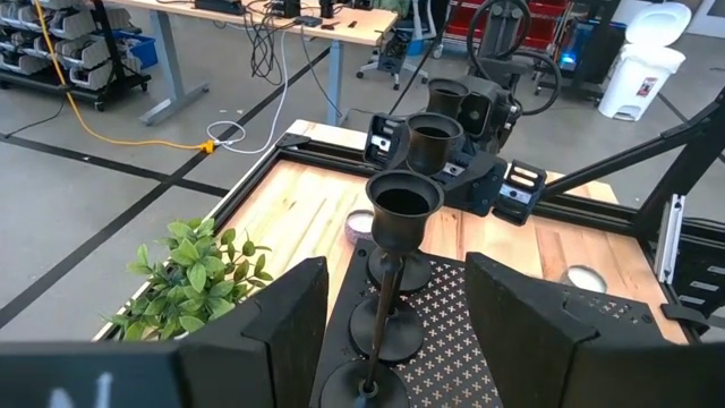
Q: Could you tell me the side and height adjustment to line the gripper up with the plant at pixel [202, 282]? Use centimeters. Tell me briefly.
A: Approximately 16.1 centimeters to the left and 12.4 centimeters down.
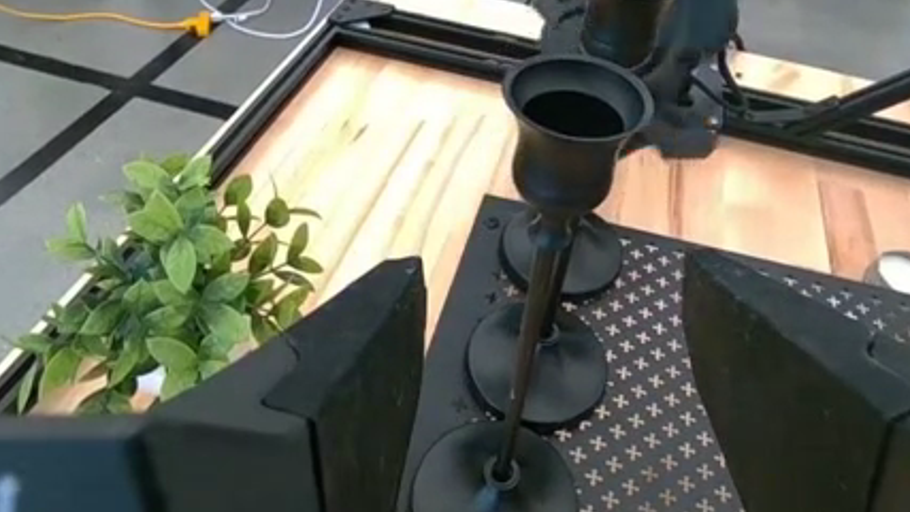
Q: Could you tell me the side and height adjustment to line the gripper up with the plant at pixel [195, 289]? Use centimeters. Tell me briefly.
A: Approximately 16.7 centimeters to the left and 12.7 centimeters down.
